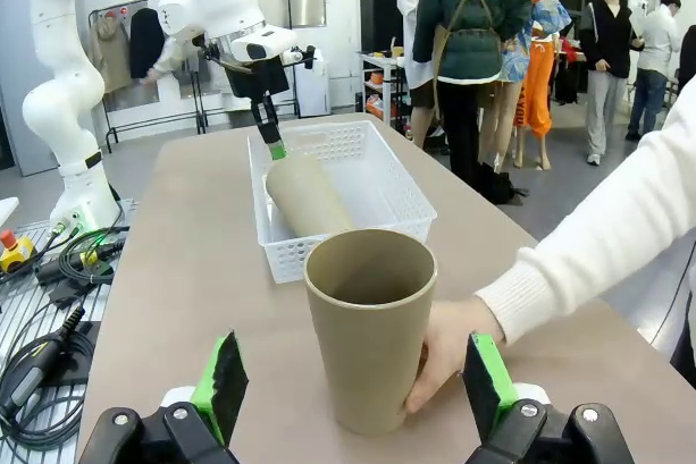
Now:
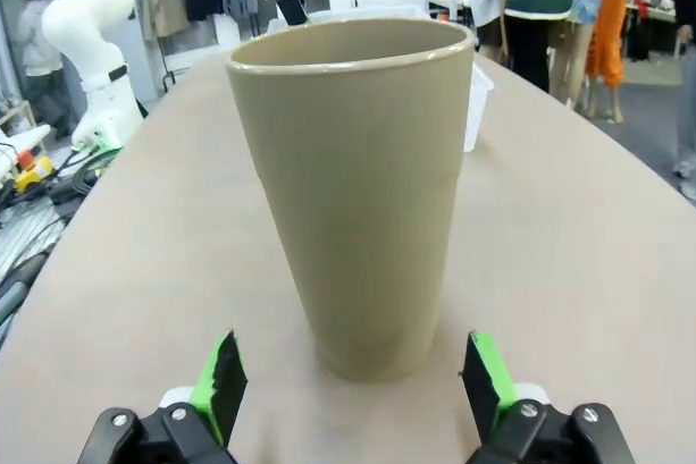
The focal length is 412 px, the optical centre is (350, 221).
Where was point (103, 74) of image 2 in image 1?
[81, 161]
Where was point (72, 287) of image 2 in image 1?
[129, 386]
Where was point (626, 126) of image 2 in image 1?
[553, 172]
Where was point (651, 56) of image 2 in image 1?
[579, 97]
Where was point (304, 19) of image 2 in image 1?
[278, 137]
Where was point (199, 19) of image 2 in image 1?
[141, 77]
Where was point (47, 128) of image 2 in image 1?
[14, 202]
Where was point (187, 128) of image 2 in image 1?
[181, 231]
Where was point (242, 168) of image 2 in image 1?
[244, 277]
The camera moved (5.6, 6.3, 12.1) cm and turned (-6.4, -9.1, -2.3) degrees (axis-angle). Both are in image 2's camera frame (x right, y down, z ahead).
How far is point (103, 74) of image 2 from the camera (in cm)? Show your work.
Match in image 1: (81, 161)
Lens distortion: too large to triangulate
Estimated depth ≈ 72.7 cm
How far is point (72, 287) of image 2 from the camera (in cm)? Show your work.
Match in image 1: (129, 386)
Lens distortion: too large to triangulate
Estimated depth ≈ 27.7 cm
